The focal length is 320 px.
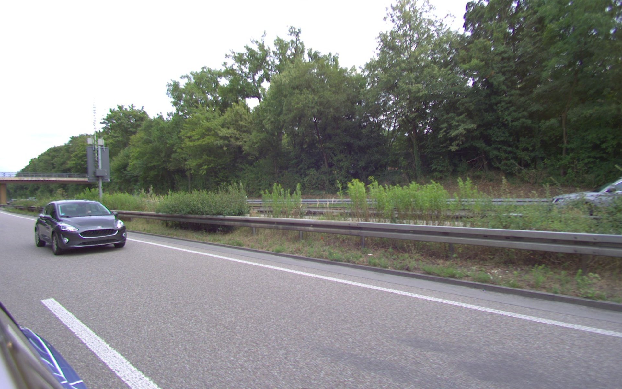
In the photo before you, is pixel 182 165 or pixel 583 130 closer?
pixel 583 130

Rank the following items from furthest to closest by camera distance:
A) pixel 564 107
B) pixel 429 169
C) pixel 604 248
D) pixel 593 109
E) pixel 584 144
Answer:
1. pixel 429 169
2. pixel 564 107
3. pixel 584 144
4. pixel 593 109
5. pixel 604 248

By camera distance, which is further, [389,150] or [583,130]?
[389,150]

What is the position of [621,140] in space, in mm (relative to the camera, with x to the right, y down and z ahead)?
(16927, -2735, 17360)

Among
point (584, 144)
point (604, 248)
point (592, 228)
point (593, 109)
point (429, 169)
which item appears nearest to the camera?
point (604, 248)

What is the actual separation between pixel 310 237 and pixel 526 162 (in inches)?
887

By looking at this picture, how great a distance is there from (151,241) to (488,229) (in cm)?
1025

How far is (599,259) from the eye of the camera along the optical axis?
5.41 metres

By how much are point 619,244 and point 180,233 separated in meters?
12.0

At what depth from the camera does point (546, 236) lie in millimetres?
4988

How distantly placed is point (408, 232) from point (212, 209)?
281 inches

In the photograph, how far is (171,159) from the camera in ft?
160

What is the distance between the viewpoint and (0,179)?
66.3 meters

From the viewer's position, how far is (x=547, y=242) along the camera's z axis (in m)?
5.01

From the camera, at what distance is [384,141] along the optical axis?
28.5m

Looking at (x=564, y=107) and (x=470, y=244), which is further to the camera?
(x=564, y=107)

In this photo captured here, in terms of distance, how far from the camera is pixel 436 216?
6.96 metres

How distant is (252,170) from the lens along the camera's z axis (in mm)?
40161

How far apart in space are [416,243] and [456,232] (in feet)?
4.29

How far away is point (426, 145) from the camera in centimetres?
2467

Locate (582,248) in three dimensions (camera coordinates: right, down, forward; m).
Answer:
(4.01, 0.78, 4.68)

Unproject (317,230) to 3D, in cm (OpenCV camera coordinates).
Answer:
(29, 89, 800)

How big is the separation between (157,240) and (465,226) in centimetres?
980
